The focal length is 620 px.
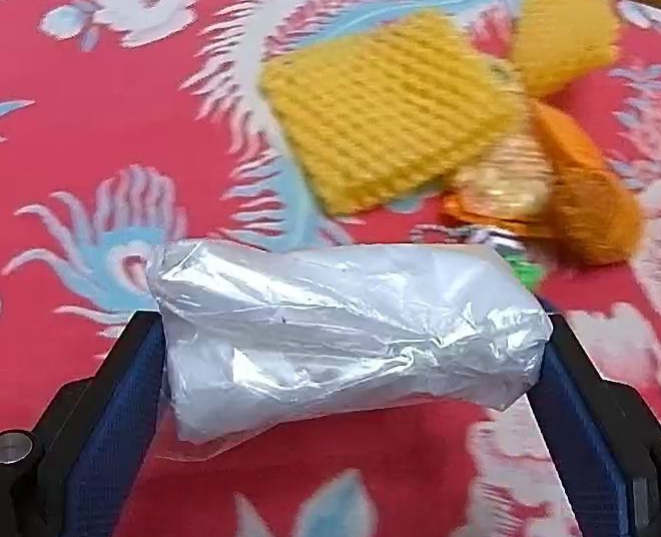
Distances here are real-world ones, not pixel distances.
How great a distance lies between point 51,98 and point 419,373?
20.2 centimetres

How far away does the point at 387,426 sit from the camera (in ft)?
0.615

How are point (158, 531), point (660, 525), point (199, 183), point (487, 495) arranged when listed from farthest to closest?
1. point (199, 183)
2. point (487, 495)
3. point (158, 531)
4. point (660, 525)

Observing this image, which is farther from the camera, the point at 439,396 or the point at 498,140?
the point at 498,140

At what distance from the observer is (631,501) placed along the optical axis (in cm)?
7.2

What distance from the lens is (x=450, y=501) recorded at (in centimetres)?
17.6

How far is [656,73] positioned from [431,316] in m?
0.310

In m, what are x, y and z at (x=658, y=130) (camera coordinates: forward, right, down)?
(0.295, 0.177, -0.069)

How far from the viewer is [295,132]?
0.232m

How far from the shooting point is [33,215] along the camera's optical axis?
20.4 centimetres

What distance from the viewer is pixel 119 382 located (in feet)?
0.314

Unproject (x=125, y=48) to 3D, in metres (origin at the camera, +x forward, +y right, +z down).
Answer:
(0.258, -0.095, -0.097)

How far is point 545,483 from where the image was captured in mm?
183

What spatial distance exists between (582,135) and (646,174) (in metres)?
0.062

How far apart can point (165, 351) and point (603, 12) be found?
258 millimetres

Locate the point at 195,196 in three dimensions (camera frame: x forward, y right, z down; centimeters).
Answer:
(22.1, -4.9, -2.5)

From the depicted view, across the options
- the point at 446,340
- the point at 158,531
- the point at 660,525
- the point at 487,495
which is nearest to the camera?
the point at 660,525

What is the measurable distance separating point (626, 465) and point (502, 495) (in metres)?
0.113

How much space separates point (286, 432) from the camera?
18.1 centimetres

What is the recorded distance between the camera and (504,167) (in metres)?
0.231

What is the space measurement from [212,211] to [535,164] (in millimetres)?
126

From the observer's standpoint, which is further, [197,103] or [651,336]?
[197,103]

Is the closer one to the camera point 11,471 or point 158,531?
point 11,471
